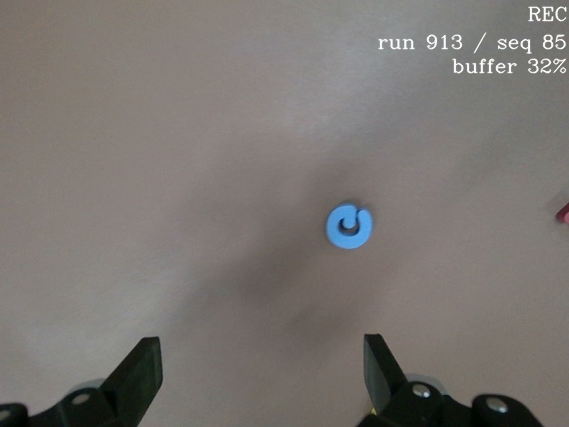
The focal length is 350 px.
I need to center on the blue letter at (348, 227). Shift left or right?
right
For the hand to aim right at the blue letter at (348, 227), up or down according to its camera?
up
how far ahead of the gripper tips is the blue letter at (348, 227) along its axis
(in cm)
8.7
